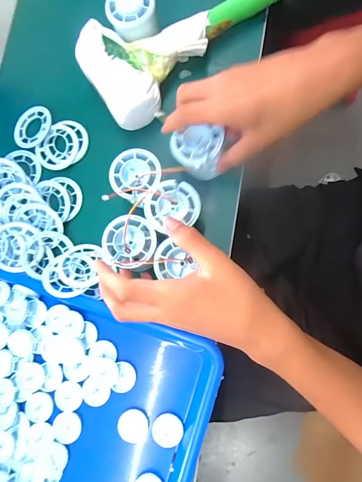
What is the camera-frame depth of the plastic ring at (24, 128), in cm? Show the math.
Opposite edges: (33, 106), (33, 148)
Physical span parallel to the image plane ≈ 5.3 cm
Span in the image = 148 - 106 = 42 px
Focal length ≈ 310 px
Depth = focal length * physical span / span in the image = 310 * 5.3 / 42 = 39.1 cm
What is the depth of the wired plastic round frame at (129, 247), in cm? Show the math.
Opposite edges: (132, 214), (132, 270)
Physical span parallel to the image plane ≈ 5.8 cm
Span in the image = 270 - 214 = 56 px
Depth = focal length * physical span / span in the image = 310 * 5.8 / 56 = 32.1 cm
